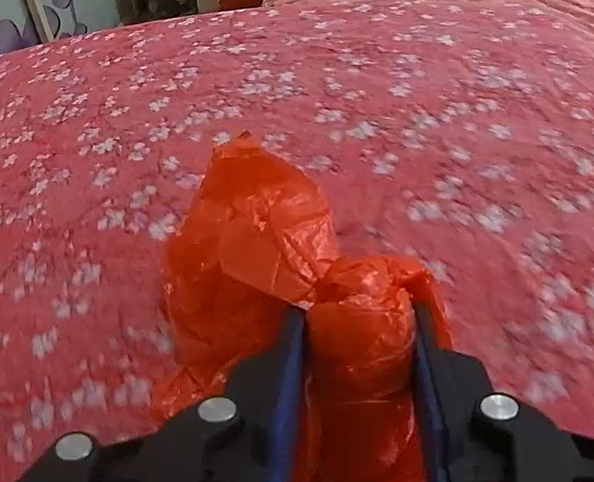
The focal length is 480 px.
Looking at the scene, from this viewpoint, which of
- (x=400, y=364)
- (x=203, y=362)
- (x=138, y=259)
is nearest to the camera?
(x=400, y=364)

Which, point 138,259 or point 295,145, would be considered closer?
point 138,259

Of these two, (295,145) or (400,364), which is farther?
(295,145)

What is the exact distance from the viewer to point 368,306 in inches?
4.15

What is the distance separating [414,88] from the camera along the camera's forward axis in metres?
0.234

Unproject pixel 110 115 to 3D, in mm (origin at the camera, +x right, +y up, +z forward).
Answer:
(-109, 69, 253)

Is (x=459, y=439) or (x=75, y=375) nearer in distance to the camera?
(x=459, y=439)

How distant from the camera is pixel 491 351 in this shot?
140 mm

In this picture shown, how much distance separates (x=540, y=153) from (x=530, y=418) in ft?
0.522

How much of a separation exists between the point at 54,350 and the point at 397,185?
150mm

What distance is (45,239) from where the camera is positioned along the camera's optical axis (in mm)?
195

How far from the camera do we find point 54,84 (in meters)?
0.290

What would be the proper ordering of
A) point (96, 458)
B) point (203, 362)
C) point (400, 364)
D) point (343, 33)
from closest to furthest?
point (96, 458) < point (400, 364) < point (203, 362) < point (343, 33)

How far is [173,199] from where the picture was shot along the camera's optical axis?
202 millimetres

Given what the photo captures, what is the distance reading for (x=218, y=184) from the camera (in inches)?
6.43

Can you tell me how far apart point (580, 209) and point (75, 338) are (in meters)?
0.204

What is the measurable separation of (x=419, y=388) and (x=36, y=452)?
0.128 m

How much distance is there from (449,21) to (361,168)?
0.163 m

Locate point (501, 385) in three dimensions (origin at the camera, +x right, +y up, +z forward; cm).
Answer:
(6.1, -4.5, 13.2)

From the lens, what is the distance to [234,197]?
0.155m

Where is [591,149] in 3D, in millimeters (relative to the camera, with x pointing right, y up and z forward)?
(138, 42, 192)

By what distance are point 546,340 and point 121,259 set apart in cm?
15.9

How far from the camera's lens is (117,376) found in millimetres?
151
